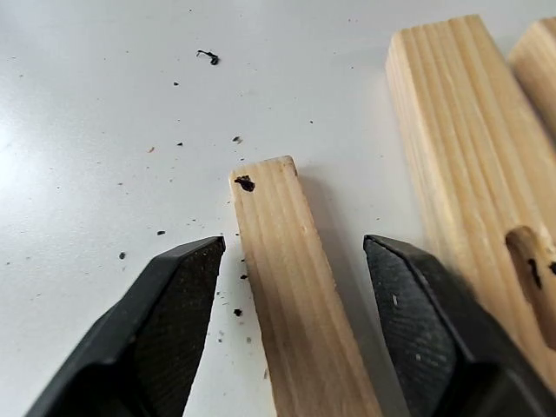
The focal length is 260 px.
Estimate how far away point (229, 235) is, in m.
0.11
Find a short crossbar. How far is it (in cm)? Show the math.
Location: (291, 296)
Edge pixels: (256, 311), (334, 283)
Span in the image = √((334 - 256)² + (311 - 283)²) = 83 px
True span ≈ 2.7 cm
Distance = focal length × true span / span in the image = 260 × 2.7 / 83 = 8.5 cm
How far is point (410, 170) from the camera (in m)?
0.11
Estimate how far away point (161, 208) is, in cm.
10.9
